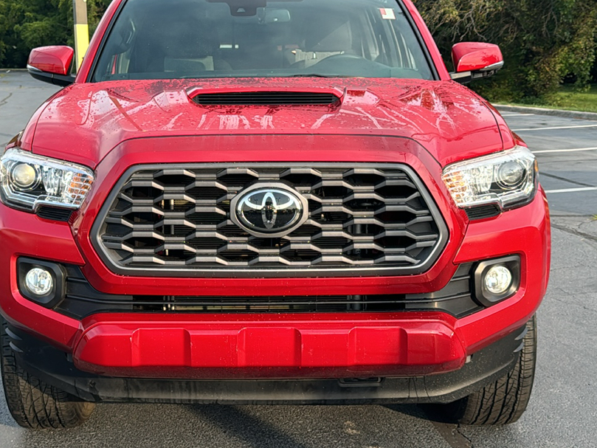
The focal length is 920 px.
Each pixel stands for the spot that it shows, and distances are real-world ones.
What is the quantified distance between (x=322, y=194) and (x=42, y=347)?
106 centimetres

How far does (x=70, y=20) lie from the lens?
238ft

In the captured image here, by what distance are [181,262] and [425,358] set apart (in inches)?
32.2

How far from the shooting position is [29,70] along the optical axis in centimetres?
495

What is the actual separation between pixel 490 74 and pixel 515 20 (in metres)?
23.4

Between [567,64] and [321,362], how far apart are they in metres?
25.9

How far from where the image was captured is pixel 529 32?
87.0 feet

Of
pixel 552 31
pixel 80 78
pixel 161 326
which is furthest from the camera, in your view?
pixel 552 31

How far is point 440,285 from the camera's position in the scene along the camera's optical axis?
2.94m

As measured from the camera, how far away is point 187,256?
286 cm

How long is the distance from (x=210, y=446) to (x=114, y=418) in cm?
48

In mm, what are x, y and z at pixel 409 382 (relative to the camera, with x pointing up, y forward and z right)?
(-515, 3027, 360)

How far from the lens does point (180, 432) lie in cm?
357

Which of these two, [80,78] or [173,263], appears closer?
[173,263]

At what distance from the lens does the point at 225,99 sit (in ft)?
11.2

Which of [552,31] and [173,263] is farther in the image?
[552,31]

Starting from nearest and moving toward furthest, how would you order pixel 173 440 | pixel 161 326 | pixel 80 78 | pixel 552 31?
pixel 161 326 → pixel 173 440 → pixel 80 78 → pixel 552 31

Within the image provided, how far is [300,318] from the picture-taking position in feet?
9.50

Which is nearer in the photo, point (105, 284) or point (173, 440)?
point (105, 284)

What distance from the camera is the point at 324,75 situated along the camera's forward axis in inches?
165

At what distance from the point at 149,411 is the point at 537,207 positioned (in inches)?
69.1

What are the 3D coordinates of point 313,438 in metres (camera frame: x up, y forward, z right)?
(-0.82, 3.54, 0.05)

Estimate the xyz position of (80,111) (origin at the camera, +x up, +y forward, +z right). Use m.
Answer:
(0.43, 3.41, -0.82)
